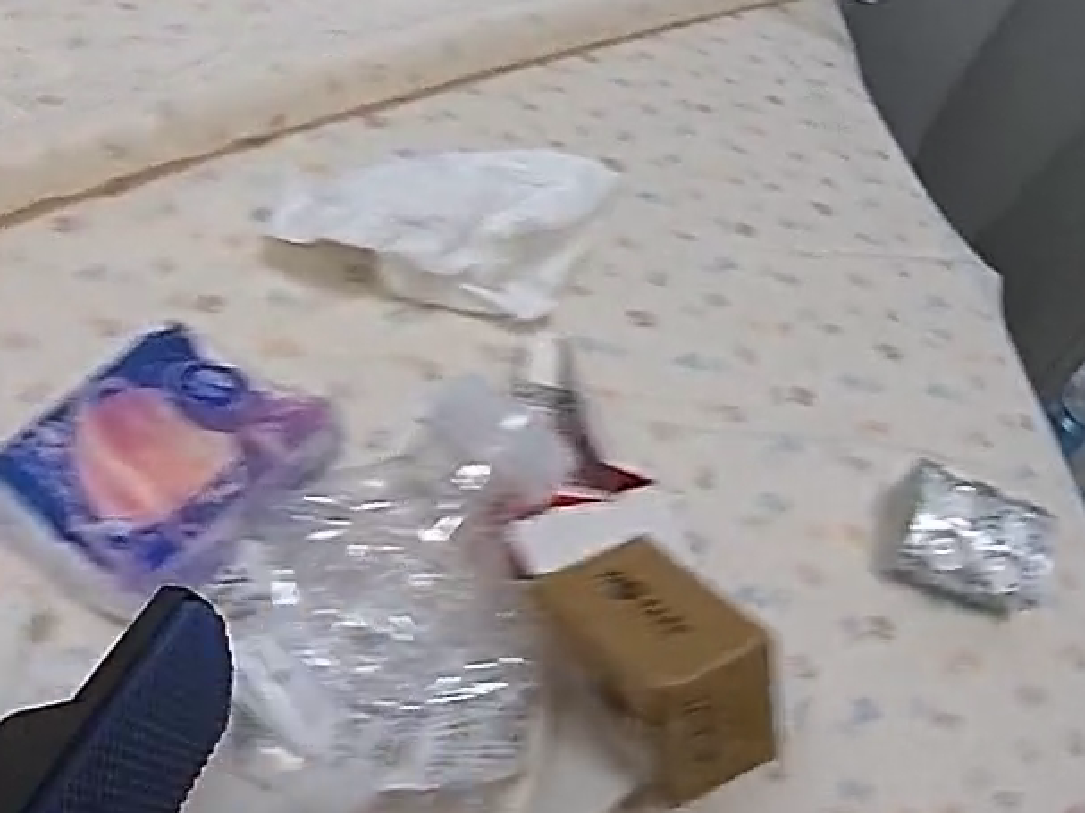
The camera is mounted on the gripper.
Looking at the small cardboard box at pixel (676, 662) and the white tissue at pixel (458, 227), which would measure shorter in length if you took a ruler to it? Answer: The small cardboard box
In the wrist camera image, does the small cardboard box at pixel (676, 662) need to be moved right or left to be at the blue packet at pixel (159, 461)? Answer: Left
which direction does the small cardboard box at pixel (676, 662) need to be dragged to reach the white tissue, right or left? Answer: Left
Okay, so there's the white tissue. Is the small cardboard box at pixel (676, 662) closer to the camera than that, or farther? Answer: Closer
